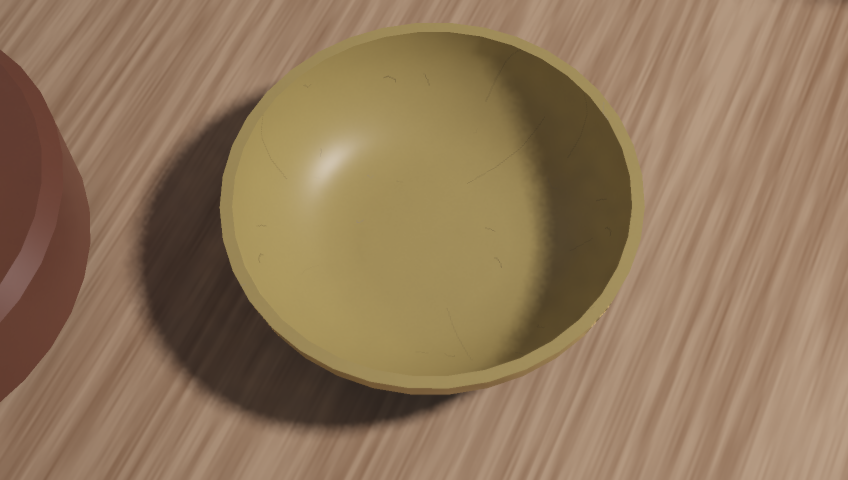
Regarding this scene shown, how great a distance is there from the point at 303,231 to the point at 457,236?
0.040 meters

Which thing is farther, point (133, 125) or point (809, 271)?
point (133, 125)

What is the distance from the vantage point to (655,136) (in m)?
0.356

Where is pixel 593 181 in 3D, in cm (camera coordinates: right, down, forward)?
(4.3, -1.5, 33.3)

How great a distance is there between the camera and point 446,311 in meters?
0.328

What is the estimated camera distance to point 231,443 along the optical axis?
1.040ft

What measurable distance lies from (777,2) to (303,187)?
14.8 centimetres

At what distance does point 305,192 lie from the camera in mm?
341

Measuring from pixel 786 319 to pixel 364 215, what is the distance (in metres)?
0.110

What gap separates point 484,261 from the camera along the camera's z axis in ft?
1.098

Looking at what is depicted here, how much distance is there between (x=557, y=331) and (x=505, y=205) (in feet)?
0.145

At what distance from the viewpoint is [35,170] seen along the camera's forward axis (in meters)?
0.314

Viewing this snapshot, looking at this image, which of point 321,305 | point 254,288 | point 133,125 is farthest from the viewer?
point 133,125

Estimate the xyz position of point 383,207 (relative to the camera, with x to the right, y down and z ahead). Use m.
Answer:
(-0.011, -0.008, 0.343)

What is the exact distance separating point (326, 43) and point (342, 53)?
0.124 ft

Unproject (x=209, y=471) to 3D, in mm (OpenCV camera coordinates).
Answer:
(-51, 55, 314)

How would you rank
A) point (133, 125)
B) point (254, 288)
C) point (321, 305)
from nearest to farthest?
point (254, 288)
point (321, 305)
point (133, 125)

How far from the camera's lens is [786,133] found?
1.167 feet

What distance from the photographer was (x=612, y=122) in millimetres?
325

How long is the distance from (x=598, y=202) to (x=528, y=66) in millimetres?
40

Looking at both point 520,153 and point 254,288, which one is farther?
point 520,153

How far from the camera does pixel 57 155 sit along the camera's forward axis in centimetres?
32.0
